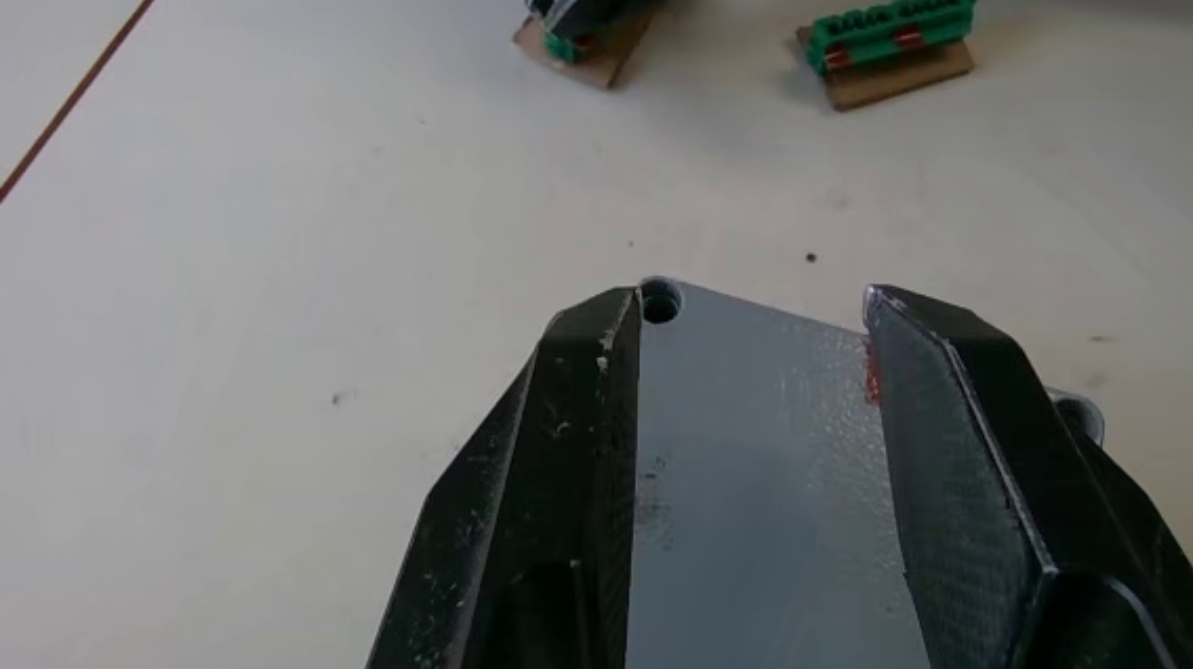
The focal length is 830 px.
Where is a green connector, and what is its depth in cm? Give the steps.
Location: (918, 22)
Endpoints: (807, 51), (973, 6)
Size in pixels = sqrt((973 - 807)^2 + (51 - 6)^2) = 172 px
Physical size: about 4.6 cm
Depth = focal length * physical size / size in pixels = 830 * 4.6 / 172 = 22.2 cm
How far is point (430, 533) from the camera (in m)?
0.062
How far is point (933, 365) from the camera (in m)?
0.077
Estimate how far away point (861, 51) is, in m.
0.221
